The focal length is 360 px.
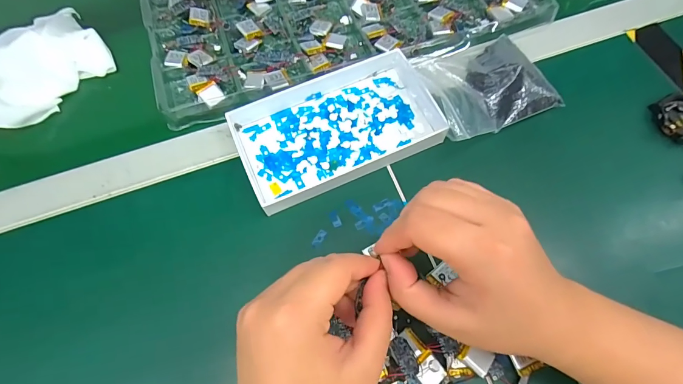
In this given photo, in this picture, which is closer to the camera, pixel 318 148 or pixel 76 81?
pixel 318 148

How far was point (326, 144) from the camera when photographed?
0.334 metres

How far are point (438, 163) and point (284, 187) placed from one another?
0.488 ft

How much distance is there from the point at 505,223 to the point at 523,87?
0.204 meters

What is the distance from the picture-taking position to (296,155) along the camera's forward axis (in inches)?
13.10

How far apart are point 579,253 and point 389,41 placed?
0.282 metres

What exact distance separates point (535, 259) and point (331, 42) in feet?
0.968

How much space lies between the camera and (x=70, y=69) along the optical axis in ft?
1.237

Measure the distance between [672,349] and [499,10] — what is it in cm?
34.1

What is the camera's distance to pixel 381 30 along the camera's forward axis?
0.390 meters

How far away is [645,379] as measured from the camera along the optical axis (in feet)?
0.647

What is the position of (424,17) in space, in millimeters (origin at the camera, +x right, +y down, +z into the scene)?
(89, -188, 391)

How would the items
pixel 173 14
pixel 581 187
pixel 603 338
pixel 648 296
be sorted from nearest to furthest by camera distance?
pixel 603 338
pixel 648 296
pixel 581 187
pixel 173 14

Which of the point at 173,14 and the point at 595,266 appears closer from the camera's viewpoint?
the point at 595,266

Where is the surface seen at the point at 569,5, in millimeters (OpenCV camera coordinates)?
(276, -226, 439)

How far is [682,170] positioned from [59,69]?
600mm

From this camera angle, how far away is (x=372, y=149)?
0.330 metres

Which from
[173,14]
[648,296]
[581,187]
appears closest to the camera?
[648,296]

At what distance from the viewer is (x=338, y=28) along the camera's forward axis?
1.322ft

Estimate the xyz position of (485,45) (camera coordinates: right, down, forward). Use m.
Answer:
(0.145, -0.148, 0.365)

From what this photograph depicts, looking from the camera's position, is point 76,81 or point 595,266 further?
point 76,81

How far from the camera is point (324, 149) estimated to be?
33.2cm

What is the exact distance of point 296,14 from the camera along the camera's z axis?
1.340ft
